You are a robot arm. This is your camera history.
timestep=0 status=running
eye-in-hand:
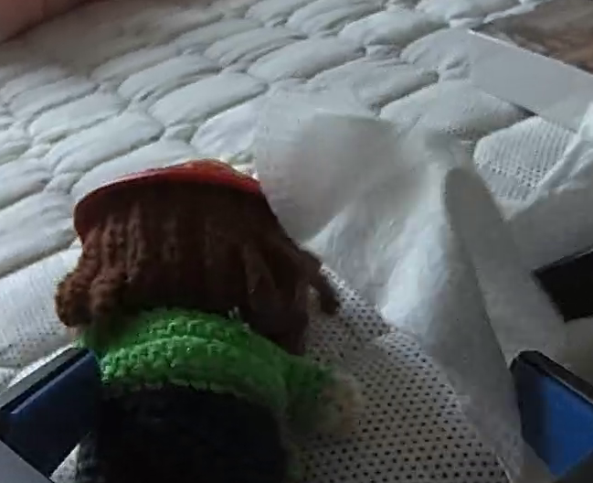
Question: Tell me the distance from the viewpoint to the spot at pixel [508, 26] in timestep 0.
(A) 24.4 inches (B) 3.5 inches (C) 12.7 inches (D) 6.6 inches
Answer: C

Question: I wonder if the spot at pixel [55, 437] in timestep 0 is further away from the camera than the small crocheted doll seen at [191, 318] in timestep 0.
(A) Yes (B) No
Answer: B

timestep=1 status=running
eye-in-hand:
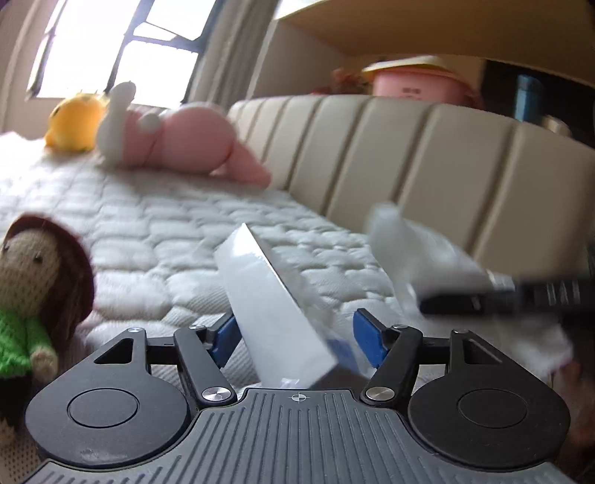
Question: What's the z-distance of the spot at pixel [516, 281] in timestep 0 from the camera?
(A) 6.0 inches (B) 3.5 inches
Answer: A

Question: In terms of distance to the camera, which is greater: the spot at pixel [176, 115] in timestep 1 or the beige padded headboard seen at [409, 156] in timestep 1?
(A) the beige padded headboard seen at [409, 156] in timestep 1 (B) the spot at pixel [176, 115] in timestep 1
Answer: B

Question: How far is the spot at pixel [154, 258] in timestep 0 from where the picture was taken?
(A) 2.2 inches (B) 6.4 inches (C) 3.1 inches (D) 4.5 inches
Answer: B

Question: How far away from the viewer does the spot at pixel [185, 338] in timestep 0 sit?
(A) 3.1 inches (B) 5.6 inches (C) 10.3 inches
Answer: B

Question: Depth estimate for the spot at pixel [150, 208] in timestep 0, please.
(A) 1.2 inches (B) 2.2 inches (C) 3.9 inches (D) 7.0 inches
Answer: D

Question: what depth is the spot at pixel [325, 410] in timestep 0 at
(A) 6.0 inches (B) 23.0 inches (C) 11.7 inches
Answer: A

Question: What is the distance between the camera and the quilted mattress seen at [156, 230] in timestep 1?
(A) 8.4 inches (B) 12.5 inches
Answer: B

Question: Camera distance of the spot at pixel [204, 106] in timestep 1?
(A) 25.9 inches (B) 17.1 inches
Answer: A

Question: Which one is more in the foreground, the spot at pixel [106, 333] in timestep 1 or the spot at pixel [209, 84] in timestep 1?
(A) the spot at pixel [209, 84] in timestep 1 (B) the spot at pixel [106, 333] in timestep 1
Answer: B

